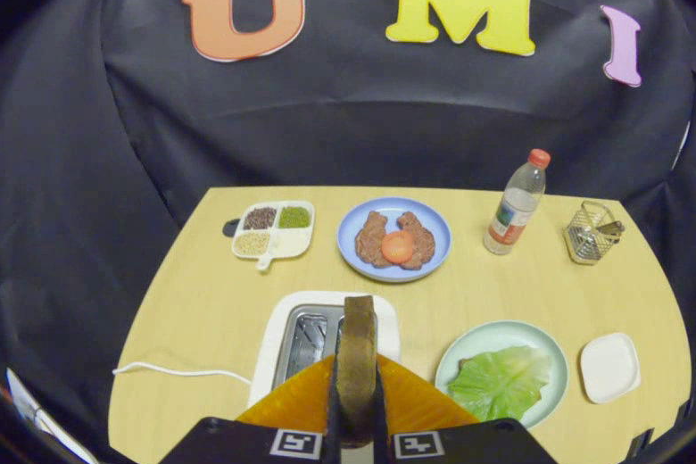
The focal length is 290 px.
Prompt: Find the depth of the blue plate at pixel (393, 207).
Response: ~57.9 centimetres

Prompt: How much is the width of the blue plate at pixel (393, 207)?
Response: ~20.7 centimetres

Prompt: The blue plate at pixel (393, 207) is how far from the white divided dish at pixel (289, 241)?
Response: ~21.9 centimetres

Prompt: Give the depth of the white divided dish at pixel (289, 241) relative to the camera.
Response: ~51.6 centimetres

